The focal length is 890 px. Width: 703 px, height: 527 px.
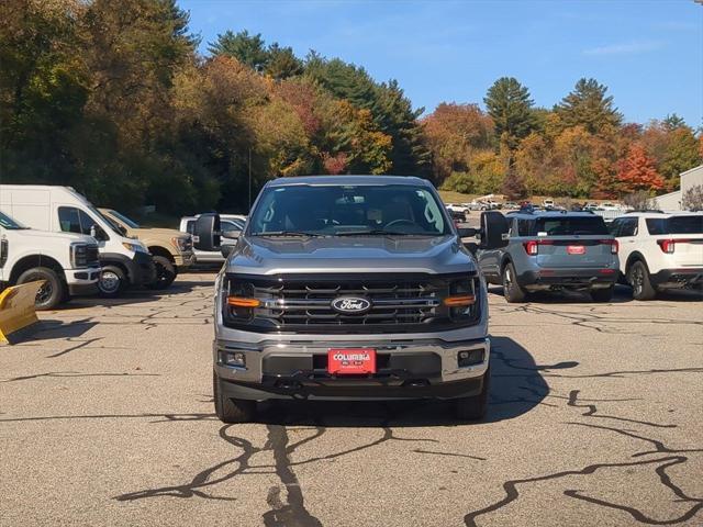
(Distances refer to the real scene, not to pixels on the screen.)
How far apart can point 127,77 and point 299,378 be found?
3093 centimetres

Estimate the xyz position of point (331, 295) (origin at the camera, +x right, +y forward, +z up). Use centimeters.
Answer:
(-15, 668, -24)

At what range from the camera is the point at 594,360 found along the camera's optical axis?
1043 cm

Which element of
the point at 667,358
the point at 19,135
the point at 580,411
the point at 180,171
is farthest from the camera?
the point at 180,171

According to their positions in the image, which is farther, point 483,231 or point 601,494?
point 483,231

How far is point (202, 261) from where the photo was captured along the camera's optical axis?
25703mm

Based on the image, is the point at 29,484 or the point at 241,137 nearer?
the point at 29,484

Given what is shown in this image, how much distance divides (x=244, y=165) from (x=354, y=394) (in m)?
49.6

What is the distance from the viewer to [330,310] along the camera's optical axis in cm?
666

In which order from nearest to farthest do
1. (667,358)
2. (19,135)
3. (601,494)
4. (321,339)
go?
(601,494) < (321,339) < (667,358) < (19,135)

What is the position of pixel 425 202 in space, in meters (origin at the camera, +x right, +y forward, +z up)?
(0.71, 8.59, 0.59)

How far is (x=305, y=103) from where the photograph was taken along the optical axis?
7500cm

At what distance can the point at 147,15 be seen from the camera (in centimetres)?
3947

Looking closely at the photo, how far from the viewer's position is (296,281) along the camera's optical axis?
6.65 meters

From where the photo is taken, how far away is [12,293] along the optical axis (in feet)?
39.9

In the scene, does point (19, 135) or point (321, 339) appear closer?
point (321, 339)

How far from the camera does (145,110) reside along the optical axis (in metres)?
39.1

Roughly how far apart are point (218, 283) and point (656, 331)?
805 cm

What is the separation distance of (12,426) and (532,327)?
27.4 feet

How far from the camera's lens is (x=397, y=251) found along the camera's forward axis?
278 inches

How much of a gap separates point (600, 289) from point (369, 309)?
11.6 m

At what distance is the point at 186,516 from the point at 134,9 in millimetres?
35266

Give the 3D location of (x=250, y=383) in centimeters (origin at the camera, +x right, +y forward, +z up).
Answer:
(-76, 673, -91)
